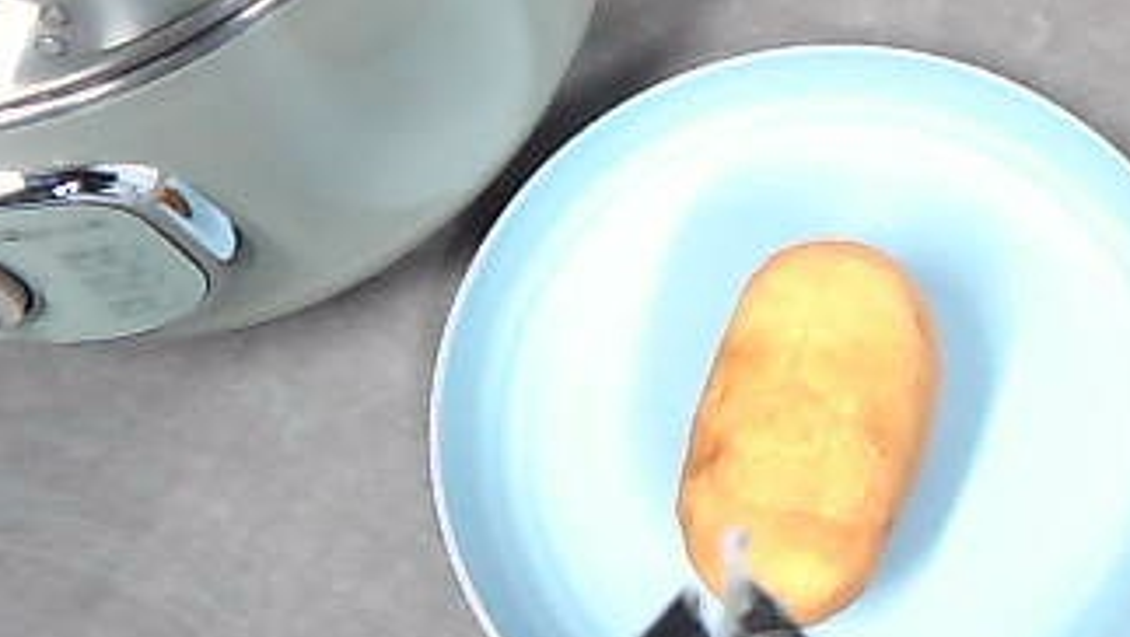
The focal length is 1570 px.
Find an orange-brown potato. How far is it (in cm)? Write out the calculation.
Position in the image: (809, 435)
Opposite edges: (704, 391), (916, 462)
Span in pixels = sqrt((916 - 704)^2 + (462 - 391)^2) = 224 px
Physical span: about 5.2 cm
Depth = focal length * physical span / span in pixels = 1570 * 5.2 / 224 = 36.4 cm
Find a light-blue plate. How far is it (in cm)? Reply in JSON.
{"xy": [1058, 547], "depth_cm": 39.5}
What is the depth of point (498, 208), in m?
0.446
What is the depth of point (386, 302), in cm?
44.0
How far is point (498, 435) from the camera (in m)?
0.411
